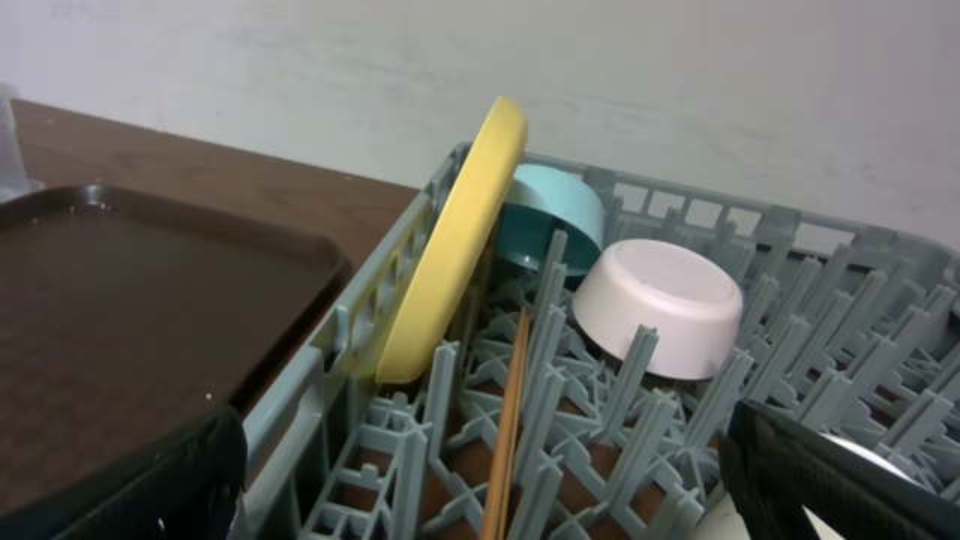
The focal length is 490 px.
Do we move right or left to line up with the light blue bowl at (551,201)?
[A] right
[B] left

[A] right

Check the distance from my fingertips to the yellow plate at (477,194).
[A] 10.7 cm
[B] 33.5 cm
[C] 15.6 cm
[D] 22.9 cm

[C] 15.6 cm

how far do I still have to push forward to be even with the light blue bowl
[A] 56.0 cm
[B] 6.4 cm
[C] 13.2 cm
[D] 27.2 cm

[D] 27.2 cm

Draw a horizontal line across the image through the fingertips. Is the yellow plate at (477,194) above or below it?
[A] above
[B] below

[A] above

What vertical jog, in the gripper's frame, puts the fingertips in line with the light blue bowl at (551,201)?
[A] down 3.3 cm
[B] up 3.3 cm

[A] down 3.3 cm

